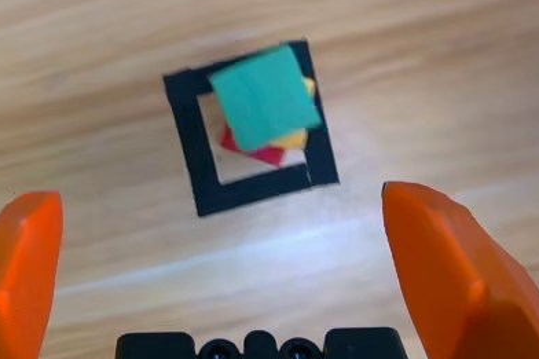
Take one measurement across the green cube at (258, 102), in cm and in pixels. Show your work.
Real size ≈ 4.6 cm
Edges: (226, 116), (305, 82)
Size in pixels = sqrt((305 - 226)^2 + (116 - 82)^2) = 86 px
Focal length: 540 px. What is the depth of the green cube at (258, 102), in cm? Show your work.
Distance = focal length * real size / size in pixels = 540 * 4.6 / 86 = 28.9 cm
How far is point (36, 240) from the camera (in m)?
0.113
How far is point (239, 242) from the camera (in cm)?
38.4
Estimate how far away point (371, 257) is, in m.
0.379
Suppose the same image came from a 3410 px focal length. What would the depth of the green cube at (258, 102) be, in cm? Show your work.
Distance = focal length * real size / size in pixels = 3410 * 4.6 / 86 = 182.4 cm
